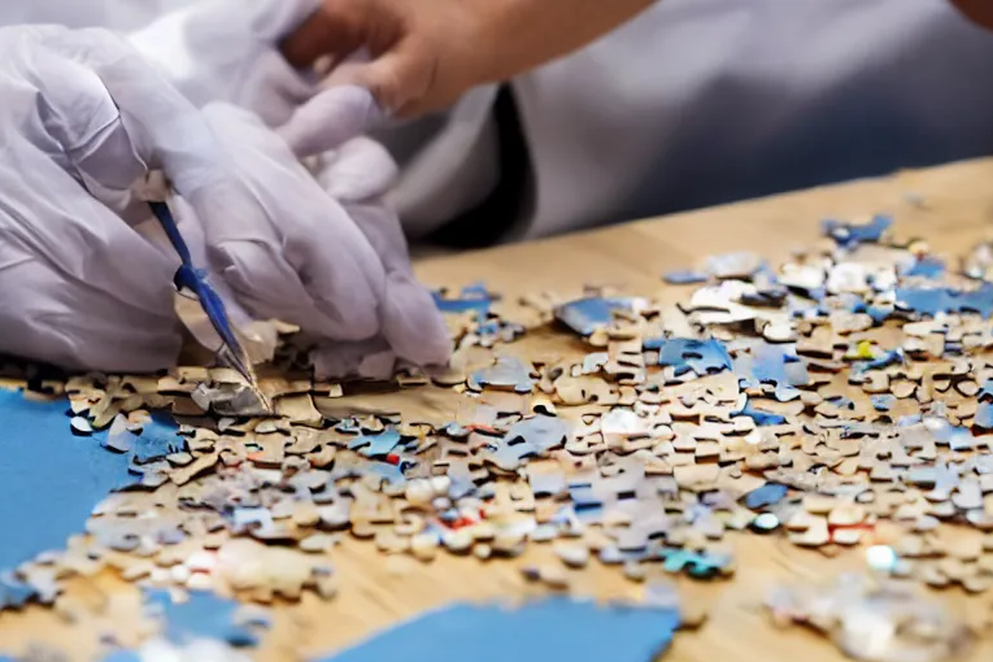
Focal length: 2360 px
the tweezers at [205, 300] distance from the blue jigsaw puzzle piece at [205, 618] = 149 millimetres.
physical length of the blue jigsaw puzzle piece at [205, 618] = 34 millimetres.
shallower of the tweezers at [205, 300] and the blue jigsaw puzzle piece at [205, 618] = The blue jigsaw puzzle piece.
